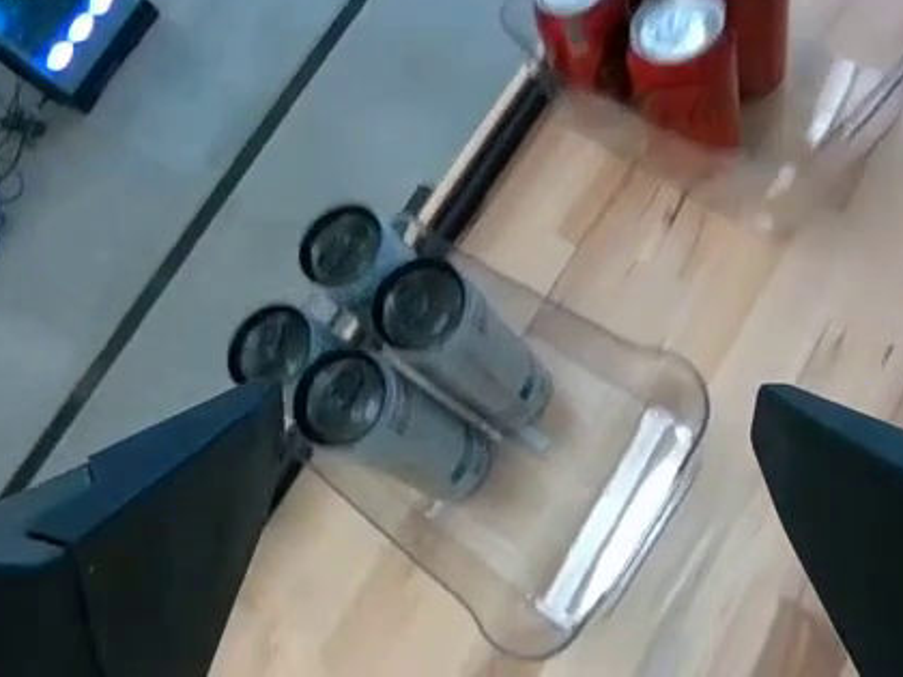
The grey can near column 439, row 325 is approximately 5.2 centimeters in width.
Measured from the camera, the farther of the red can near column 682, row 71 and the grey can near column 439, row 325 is the red can.
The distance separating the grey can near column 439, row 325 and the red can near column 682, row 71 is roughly 21.8 centimeters.
